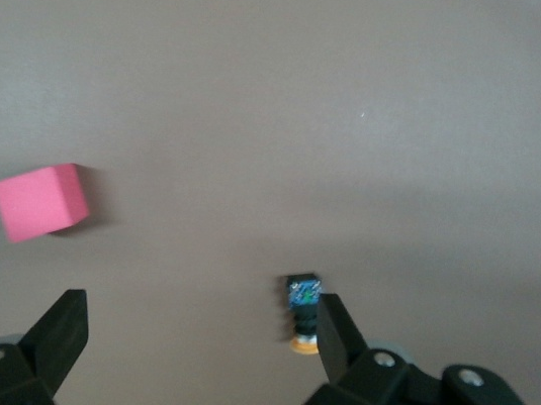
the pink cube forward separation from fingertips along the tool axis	19.7 centimeters
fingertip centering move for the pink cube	16.4 centimeters left / 1.2 centimeters up
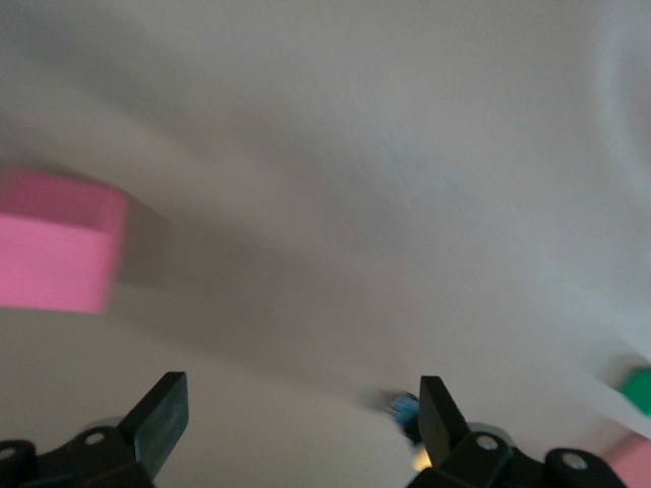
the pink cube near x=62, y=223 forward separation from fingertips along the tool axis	5.5 centimeters
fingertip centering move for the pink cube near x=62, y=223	13.5 centimeters left / 7.1 centimeters up
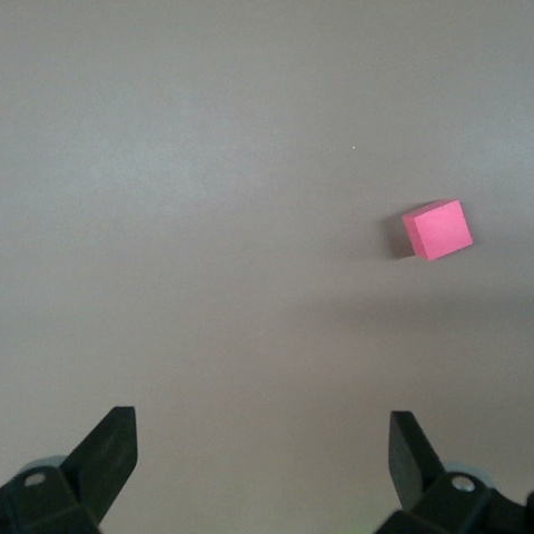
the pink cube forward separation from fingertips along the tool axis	38.1 centimeters
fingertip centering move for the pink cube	19.1 centimeters right / 8.4 centimeters up
